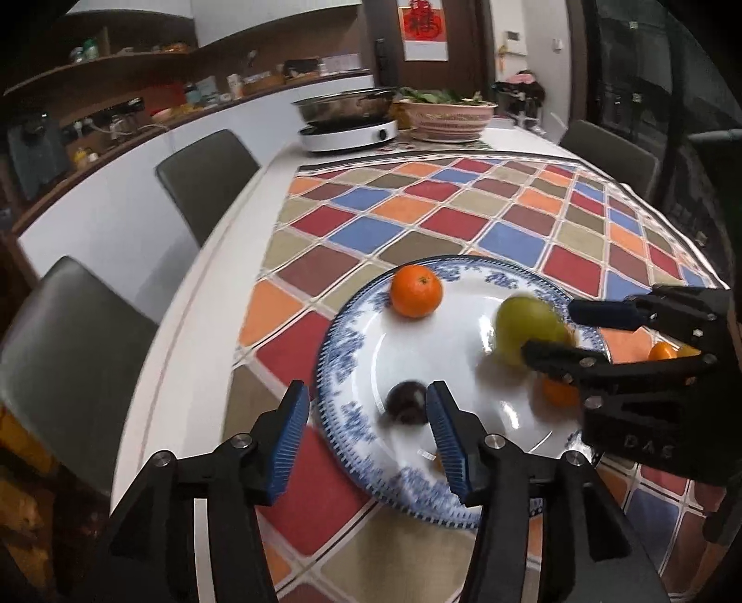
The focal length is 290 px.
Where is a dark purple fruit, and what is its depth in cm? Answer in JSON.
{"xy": [406, 400], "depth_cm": 15.3}
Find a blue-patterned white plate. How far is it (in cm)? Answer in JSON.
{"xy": [372, 348], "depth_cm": 20.3}
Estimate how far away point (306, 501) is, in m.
0.14
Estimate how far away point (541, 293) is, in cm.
21.1
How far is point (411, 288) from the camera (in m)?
0.20
